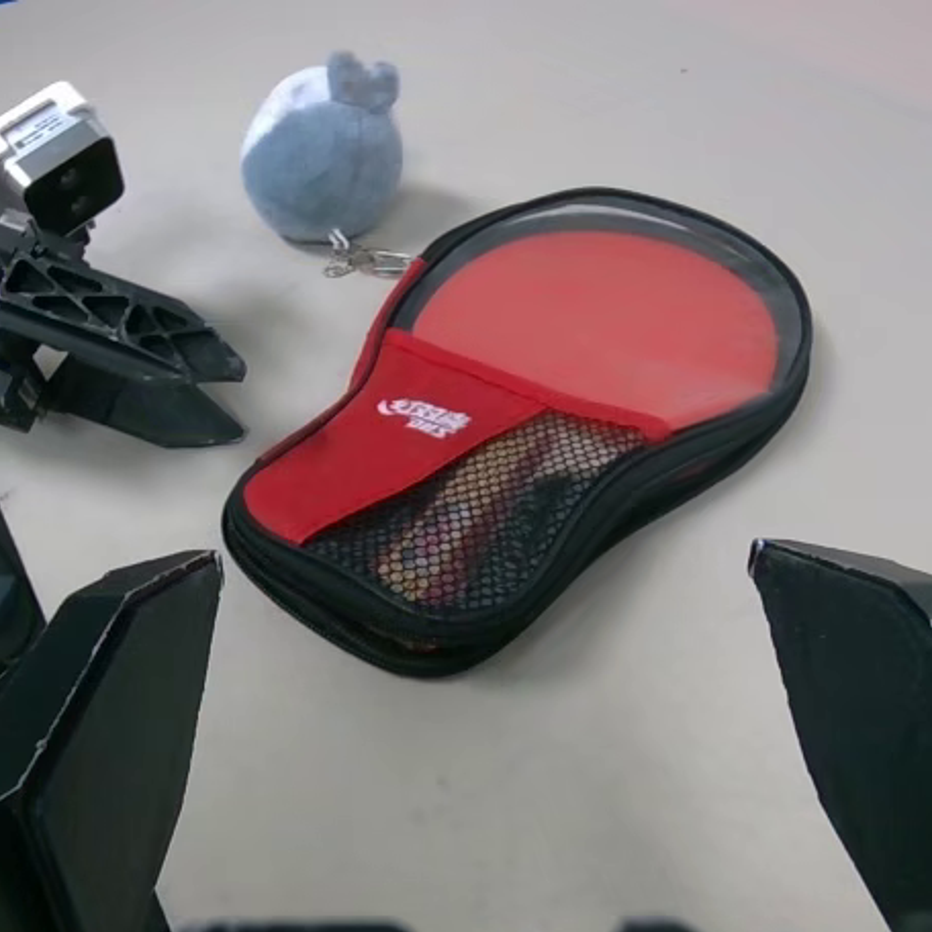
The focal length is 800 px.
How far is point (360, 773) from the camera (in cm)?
23.4
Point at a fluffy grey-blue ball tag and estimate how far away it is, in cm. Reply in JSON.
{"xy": [323, 144], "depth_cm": 36.9}
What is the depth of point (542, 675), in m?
0.252
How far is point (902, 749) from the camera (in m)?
0.073
